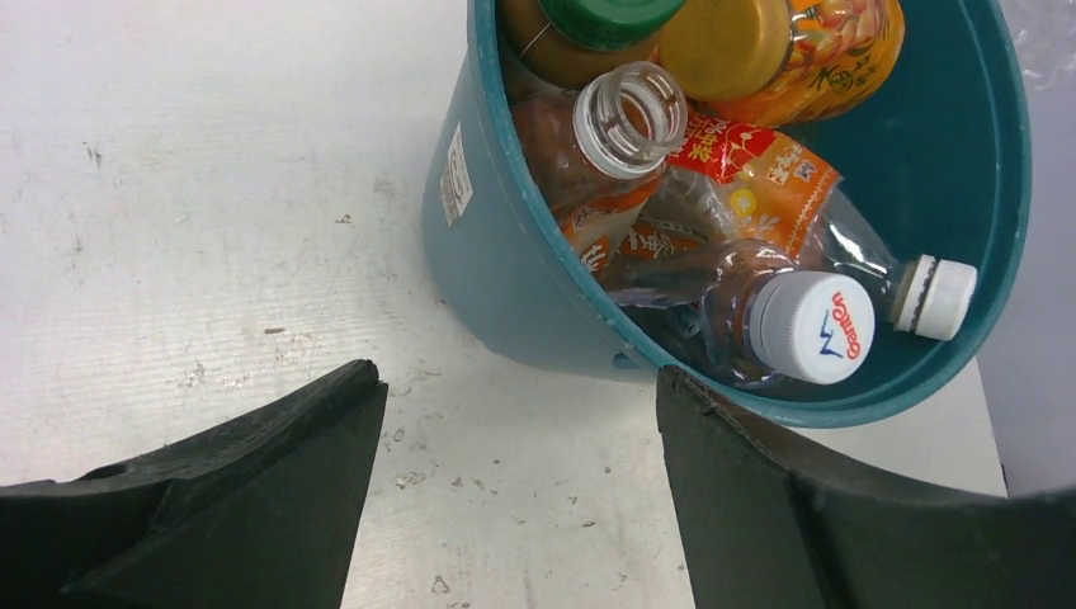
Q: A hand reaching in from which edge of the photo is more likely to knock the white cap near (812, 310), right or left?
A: Right.
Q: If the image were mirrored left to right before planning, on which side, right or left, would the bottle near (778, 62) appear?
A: Left.
